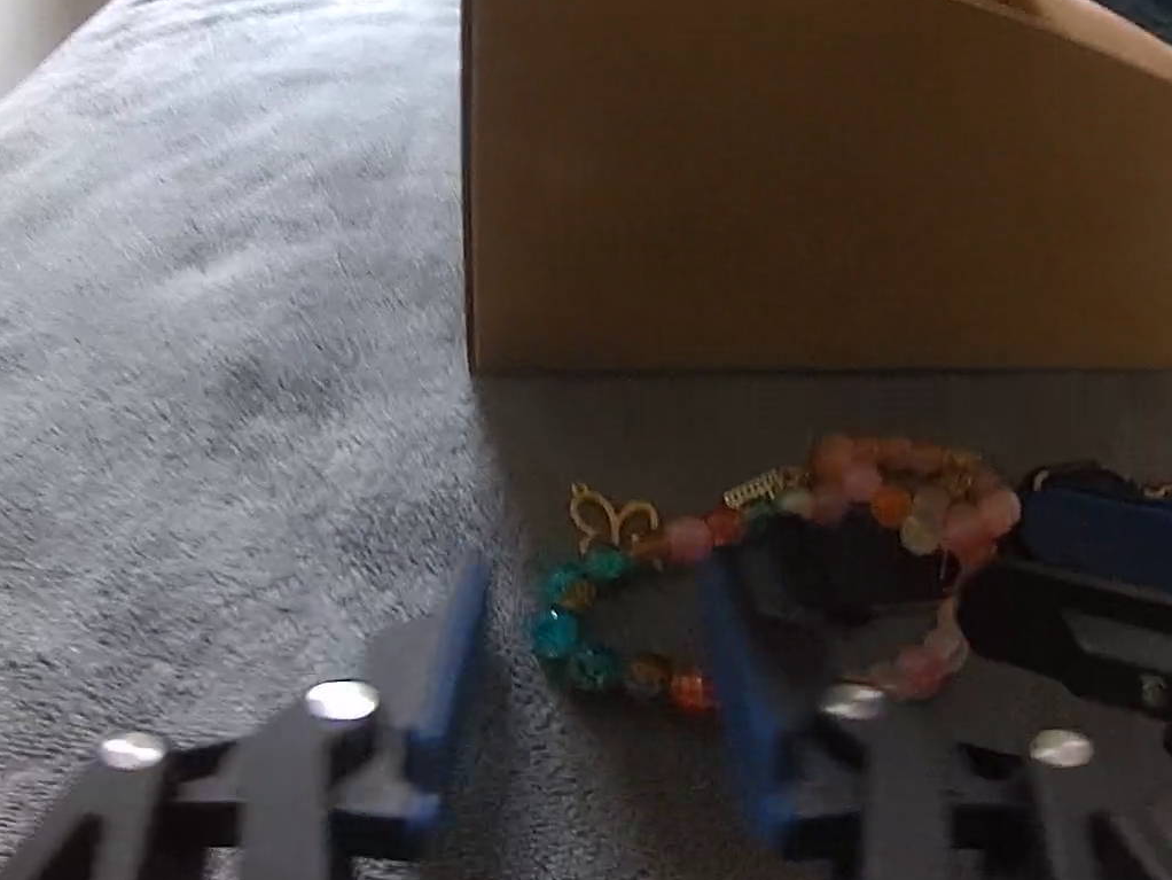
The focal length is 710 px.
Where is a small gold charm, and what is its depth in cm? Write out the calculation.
Position in the image: (632, 521)
Edge pixels: (572, 518), (657, 511)
Apparent span = √((657 − 572)² + (518 − 511)²) = 85 px
Real span ≈ 1.9 cm
Depth = focal length × real span ÷ apparent span = 710 × 1.9 ÷ 85 = 15.9 cm
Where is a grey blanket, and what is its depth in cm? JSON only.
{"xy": [135, 428], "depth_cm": 15.3}
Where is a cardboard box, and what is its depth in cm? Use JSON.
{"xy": [754, 138], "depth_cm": 13.8}
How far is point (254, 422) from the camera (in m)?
0.158
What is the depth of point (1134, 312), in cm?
18.8
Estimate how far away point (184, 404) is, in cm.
15.9
